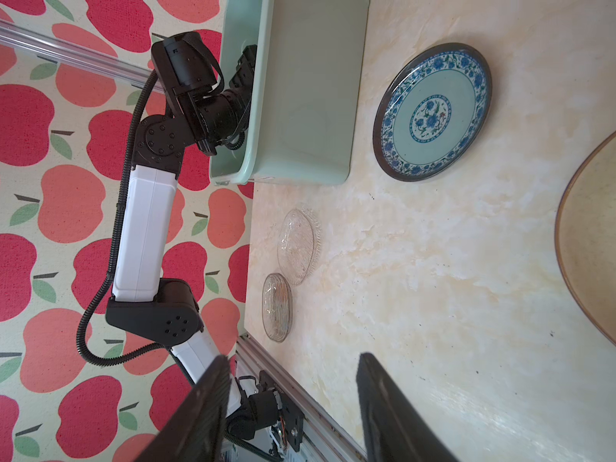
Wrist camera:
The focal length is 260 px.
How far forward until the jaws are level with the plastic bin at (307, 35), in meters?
0.380 meters
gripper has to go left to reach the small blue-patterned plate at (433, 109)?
no
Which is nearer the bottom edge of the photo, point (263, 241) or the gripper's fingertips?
the gripper's fingertips
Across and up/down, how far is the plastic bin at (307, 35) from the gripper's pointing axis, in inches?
right: 1.0 inches, then up: 5.6 inches
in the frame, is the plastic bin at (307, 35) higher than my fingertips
yes
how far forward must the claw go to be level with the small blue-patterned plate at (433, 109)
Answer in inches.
11.0 inches
